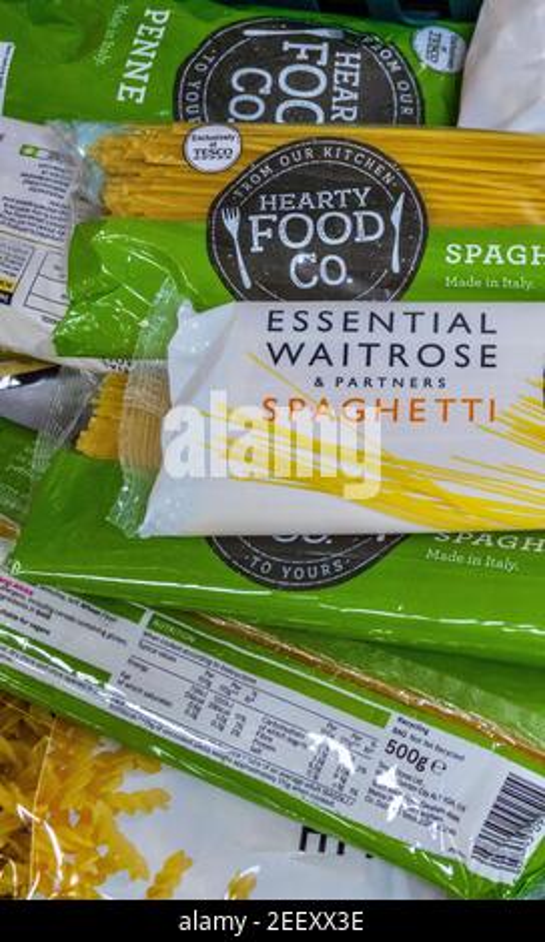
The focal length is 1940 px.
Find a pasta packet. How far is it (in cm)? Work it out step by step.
Position in the image: (181, 838)
Edge pixels: (37, 802), (437, 894)
Size in the image = sqrt((437 - 37)^2 + (894 - 802)^2) = 410 px
Real size: about 14.8 cm
Depth = focal length * real size / size in the image = 1940 * 14.8 / 410 = 70.0 cm
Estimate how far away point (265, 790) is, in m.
0.692
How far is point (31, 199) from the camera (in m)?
0.732
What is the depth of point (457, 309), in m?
0.671
